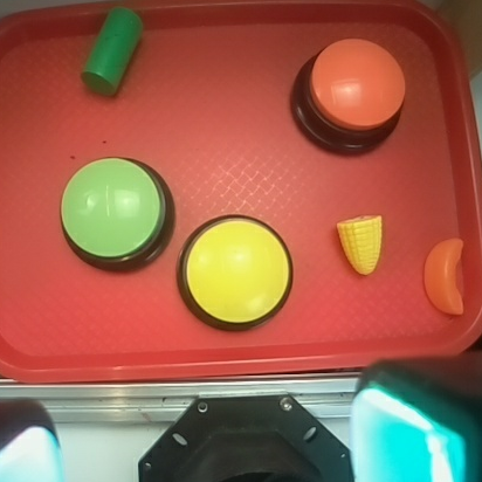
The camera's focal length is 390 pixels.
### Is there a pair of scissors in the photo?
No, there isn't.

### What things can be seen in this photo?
Three round buttons, a green cylinder, a toy corn piece, an orange curved piece, a red tray and part of a gripper.

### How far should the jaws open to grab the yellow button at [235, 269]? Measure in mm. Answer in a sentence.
From the image, the width of the yellow button at [235, 269] is estimated at 85 millimeters.

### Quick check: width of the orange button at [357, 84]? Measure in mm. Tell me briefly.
For the orange button at [357, 84], the width is 75 millimeters.

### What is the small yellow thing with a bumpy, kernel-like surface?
It looks like a toy piece of corn.

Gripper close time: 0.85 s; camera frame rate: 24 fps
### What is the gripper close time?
0.85 s

